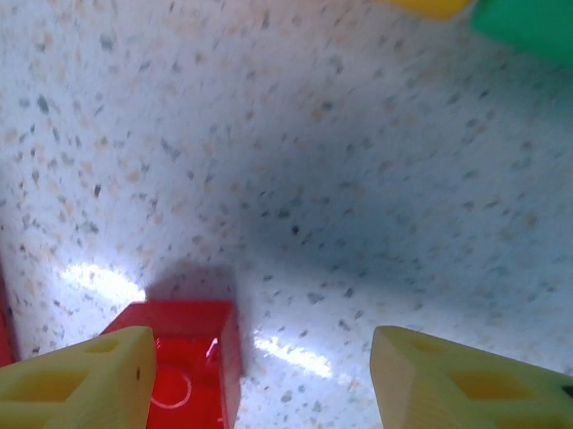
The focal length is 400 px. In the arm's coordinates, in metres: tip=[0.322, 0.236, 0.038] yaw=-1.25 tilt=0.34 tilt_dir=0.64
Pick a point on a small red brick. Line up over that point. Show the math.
Small red brick: pixel (188, 367)
Going straight down, the gripper lands at: (271, 301)
Error right in the picture: about -0.019 m
Error up in the picture: about -0.010 m
Picture right, in the arm's axes = (cos(yaw), sin(yaw)) = (cos(-1.25), sin(-1.25)) = (0.315, -0.949)
Picture up, in the arm's axes = (-sin(yaw), cos(yaw)) = (0.949, 0.315)
Move = error right * picture right + error up * picture up = -0.019 * (0.315, -0.949) + (-0.010) * (0.949, 0.315) = (-0.015, 0.015) m
Target = tip + move = (0.322, 0.236) + (-0.015, 0.015) = (0.307, 0.251) m
Distance to move = sqrt((-0.015)^2 + 0.015^2) = 0.021 m
Lined up already (within 0.02 m)? 0.021 >= 0.02, so no
